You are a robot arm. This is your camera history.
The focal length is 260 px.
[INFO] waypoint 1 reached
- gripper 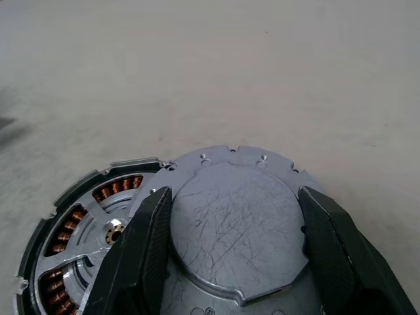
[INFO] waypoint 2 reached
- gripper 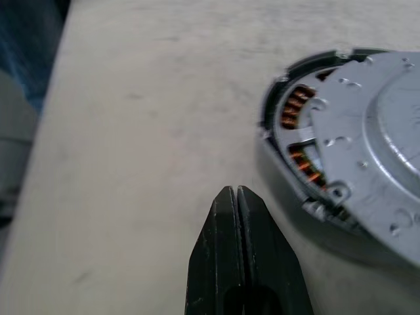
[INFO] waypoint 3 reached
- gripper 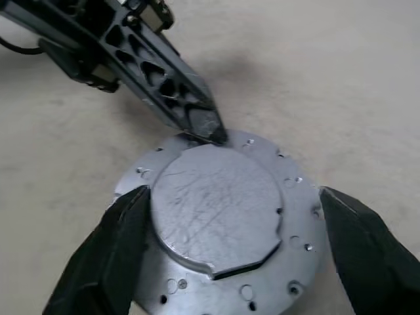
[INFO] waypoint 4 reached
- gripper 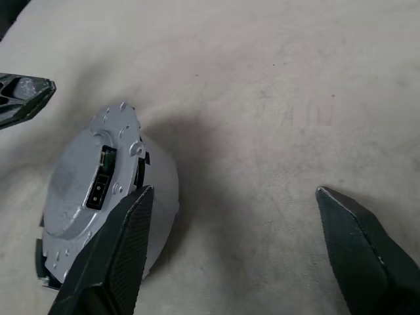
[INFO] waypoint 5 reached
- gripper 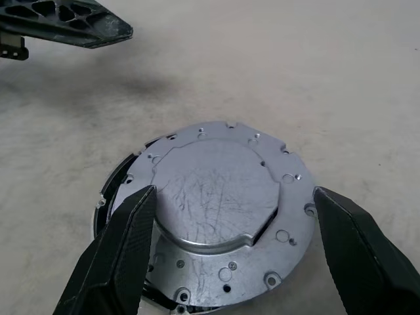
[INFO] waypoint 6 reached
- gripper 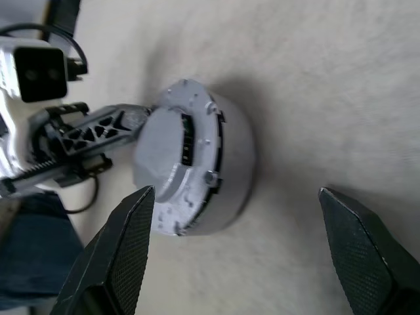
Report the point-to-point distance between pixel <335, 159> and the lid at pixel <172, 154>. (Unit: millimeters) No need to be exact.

~71 millimetres

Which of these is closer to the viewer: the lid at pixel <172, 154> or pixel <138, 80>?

the lid at pixel <172, 154>

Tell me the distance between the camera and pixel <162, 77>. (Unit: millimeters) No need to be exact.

~229 millimetres

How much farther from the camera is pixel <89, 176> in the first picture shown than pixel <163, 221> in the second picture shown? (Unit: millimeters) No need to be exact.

43 millimetres

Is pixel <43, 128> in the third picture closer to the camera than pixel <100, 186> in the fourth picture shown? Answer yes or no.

no

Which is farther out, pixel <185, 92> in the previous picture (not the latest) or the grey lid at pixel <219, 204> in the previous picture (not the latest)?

pixel <185, 92> in the previous picture (not the latest)

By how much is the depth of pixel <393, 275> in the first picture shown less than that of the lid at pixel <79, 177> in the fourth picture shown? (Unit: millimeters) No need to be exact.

54 millimetres

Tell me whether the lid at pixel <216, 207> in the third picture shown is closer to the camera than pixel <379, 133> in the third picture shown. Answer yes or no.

yes

